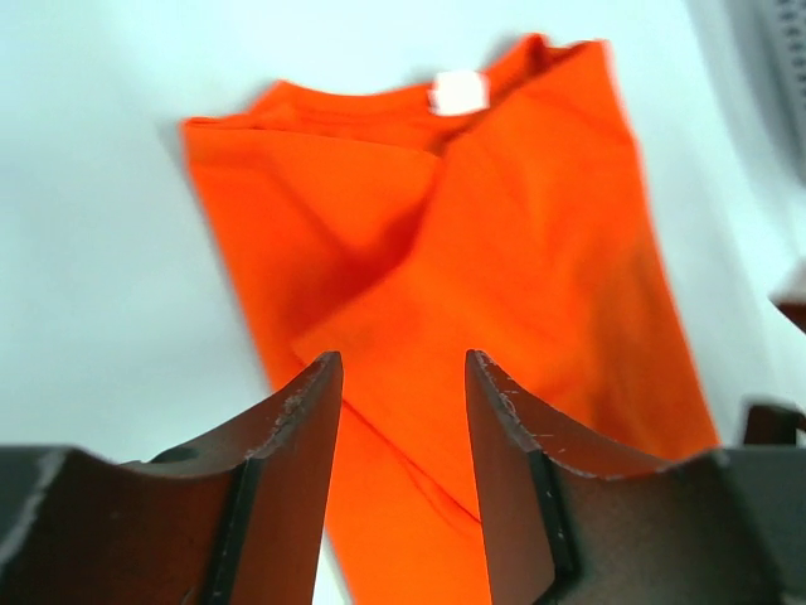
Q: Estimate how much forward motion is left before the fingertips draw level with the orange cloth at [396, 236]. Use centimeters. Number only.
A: 6.7
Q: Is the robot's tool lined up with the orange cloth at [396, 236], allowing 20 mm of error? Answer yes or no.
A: yes
